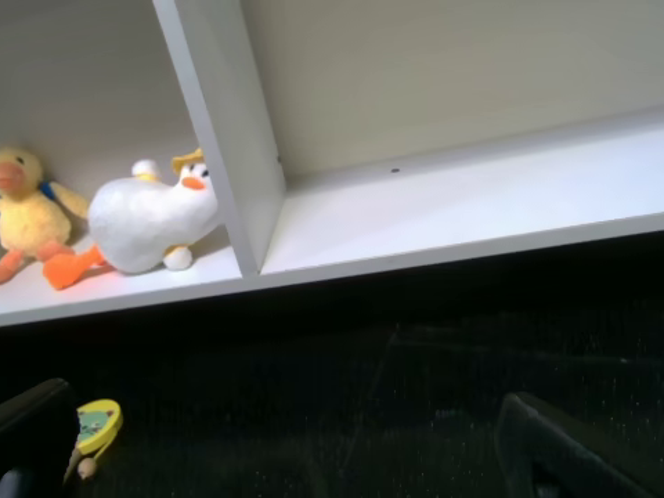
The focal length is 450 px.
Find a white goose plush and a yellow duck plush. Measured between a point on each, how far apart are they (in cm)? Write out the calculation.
White goose plush: pixel (151, 216), depth ≈ 34.1 cm
Yellow duck plush: pixel (25, 212), depth ≈ 43.8 cm
Offset across the image ≈ 15.4 cm
Depth offset = 43.8 − 34.1 = 9.7 cm
Straight-line distance = √(offset across the image² + depth offset²) = √(15.4² + 9.7²) = 18.2 cm
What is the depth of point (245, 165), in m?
0.337
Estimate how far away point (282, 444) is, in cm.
29.7
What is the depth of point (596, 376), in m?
0.284
